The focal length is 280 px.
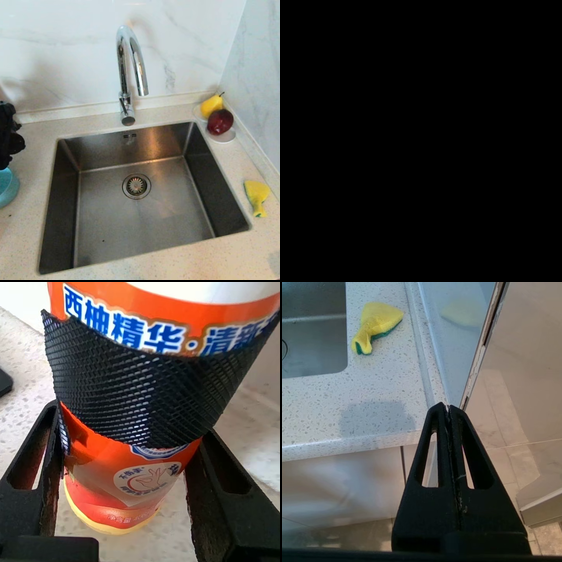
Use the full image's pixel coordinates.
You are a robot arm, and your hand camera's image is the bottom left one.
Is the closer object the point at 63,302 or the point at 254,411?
the point at 63,302

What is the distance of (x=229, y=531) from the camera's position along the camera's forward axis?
7.9 centimetres

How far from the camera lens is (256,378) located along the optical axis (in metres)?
0.144

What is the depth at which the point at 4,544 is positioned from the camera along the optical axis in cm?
6.7

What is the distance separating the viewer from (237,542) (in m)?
0.076

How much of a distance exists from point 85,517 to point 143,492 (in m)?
0.044

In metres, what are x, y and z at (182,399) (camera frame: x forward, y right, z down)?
(0.070, 0.010, -0.005)

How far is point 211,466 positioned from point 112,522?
0.057 metres

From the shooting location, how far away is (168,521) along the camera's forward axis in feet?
0.544

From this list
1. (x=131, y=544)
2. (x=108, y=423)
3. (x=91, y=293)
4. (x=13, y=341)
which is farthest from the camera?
(x=13, y=341)

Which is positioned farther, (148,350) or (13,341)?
(13,341)

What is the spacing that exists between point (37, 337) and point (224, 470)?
8.15 inches

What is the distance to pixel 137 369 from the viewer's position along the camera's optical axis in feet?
0.207

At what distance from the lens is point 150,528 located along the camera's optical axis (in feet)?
0.529

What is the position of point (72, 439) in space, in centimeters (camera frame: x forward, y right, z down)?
(9.4, -2.3, 0.6)

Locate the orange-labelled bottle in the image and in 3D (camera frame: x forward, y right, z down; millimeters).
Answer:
[127, 392], at (68, -3, -7)

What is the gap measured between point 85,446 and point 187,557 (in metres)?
0.101

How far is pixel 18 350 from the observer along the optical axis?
22.9 centimetres
